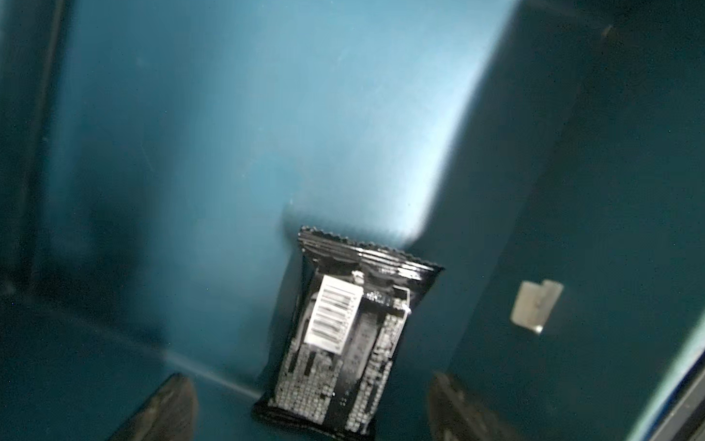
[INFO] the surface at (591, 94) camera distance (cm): 12.5
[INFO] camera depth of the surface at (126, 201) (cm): 13.0
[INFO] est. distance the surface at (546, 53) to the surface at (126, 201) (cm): 17.7
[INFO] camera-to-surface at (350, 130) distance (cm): 12.8
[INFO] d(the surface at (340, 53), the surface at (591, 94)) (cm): 9.1
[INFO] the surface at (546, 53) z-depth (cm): 12.7
